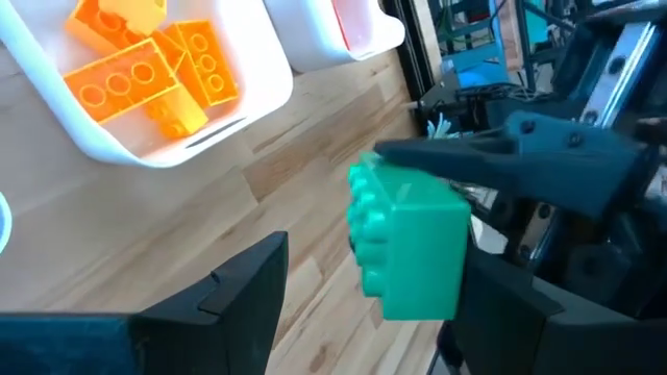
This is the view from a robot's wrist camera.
Q: In this shot, which object is farther from the gripper's fingertips, the green block near (409, 214) or the orange block near (119, 82)?
A: the orange block
Q: which way do i move the gripper sideways to line up with the yellow-orange block near (174, 109)?
A: left
Q: quick depth q: does the green block near (409, 214) need to go farther from the cam or closer to the cam to get to the yellow-orange block near (174, 109)?
A: farther
Q: Up or down in the image: which way must the yellow-orange block near (174, 109) move to reach the green block near (409, 214)?
A: down
